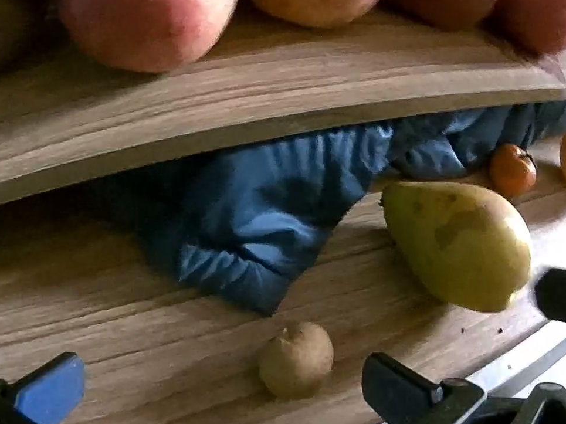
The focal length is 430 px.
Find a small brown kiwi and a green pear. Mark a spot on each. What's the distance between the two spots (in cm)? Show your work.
Small brown kiwi: at (295, 361), depth ≈ 14.6 cm
Green pear: at (460, 244), depth ≈ 14.9 cm
Gap in the image plane ≈ 7.8 cm
Depth gap = 14.9 - 14.6 = 0.3 cm
Straight-line distance = sqrt(gap in the image plane^2 + depth gap^2) = sqrt(7.8^2 + 0.3^2) = 7.8 cm
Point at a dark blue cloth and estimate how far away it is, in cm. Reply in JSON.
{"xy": [267, 220], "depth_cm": 17.1}
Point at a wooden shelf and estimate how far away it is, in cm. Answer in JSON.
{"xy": [219, 102], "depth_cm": 14.5}
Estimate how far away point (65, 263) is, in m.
0.19
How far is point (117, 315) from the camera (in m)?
0.18
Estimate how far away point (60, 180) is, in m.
0.14
